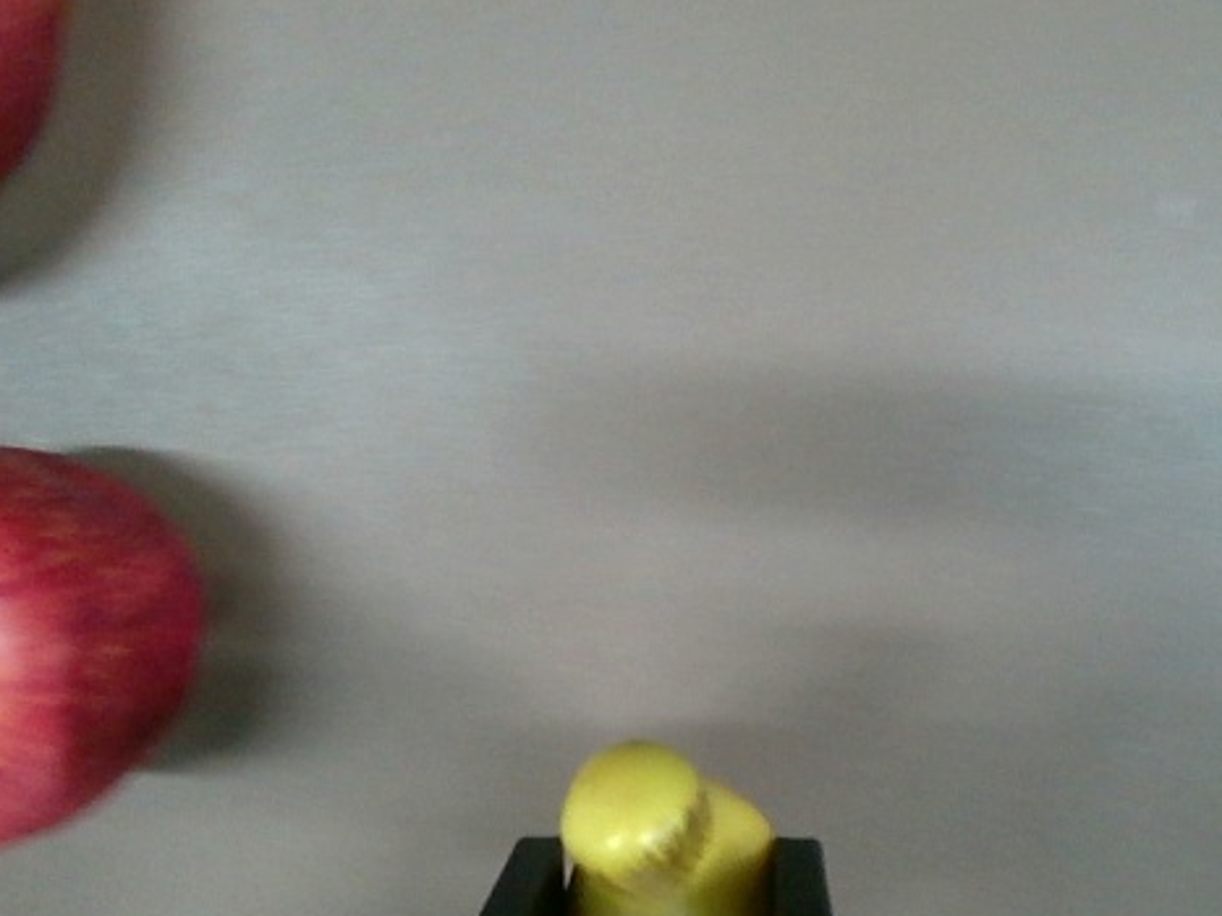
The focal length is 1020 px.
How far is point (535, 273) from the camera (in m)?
0.21
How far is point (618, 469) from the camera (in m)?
0.22
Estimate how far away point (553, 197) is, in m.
0.21
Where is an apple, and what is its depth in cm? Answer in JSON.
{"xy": [43, 590], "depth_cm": 15.9}
